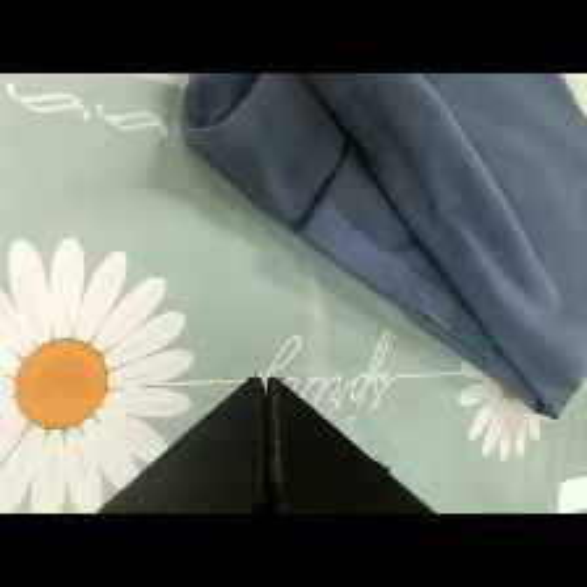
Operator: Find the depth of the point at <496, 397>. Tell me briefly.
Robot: 42.2 centimetres or so.
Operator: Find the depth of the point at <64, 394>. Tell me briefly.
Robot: 25.7 centimetres or so.
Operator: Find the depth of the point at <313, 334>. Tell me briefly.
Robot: 32.9 centimetres or so.
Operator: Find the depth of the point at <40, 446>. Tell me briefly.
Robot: 25.2 centimetres or so.
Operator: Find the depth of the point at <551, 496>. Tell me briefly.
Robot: 47.0 centimetres or so.
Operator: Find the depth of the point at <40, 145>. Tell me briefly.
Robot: 24.5 centimetres or so.
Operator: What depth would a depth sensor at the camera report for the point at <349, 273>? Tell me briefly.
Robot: Somewhere near 34.0 centimetres.
